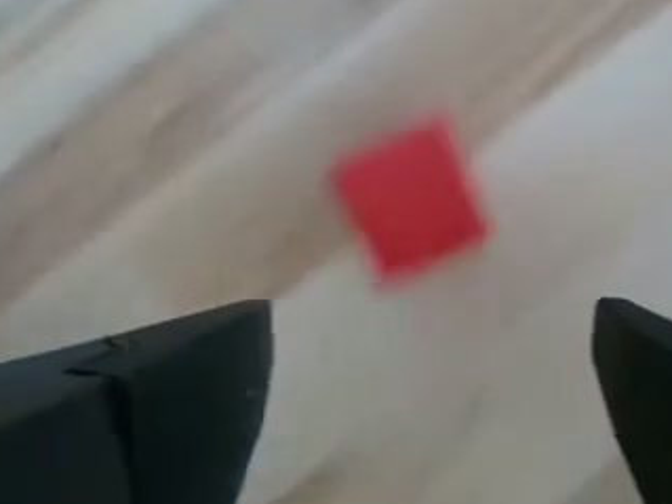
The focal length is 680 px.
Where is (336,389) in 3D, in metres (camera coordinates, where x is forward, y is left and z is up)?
(0.190, 0.000, -0.037)

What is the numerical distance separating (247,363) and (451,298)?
10.3 cm

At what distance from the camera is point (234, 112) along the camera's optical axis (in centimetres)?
18.2

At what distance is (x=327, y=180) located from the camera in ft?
0.601

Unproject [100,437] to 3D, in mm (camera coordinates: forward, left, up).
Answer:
(65, 22, -17)

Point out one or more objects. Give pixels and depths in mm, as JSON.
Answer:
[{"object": "red cube", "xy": [409, 197], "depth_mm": 155}]

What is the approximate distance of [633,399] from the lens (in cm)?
9.2

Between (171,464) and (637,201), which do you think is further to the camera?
(637,201)

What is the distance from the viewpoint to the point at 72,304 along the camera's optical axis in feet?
0.622

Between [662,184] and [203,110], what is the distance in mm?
126

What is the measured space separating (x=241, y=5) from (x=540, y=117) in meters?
0.085

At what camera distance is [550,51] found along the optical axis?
0.178 meters

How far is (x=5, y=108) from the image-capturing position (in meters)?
0.184

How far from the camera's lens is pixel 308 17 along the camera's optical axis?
0.585 feet

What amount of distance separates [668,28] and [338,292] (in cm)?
11.4

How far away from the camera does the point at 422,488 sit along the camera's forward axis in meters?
0.193

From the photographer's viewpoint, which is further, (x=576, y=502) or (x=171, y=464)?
(x=576, y=502)
